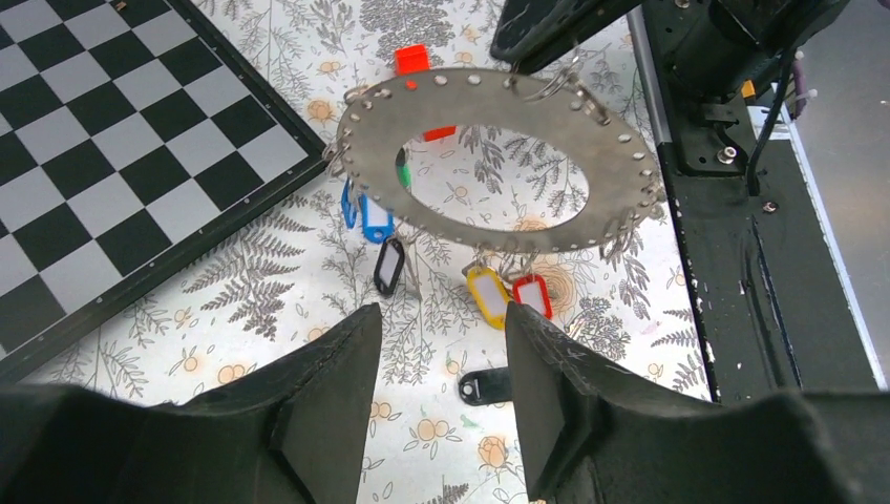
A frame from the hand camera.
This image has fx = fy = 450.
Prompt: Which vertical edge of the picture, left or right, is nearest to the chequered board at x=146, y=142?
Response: left

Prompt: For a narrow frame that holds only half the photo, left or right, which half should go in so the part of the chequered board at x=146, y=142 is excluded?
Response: right

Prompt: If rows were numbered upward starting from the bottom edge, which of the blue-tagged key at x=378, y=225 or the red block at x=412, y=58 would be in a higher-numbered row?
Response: the red block

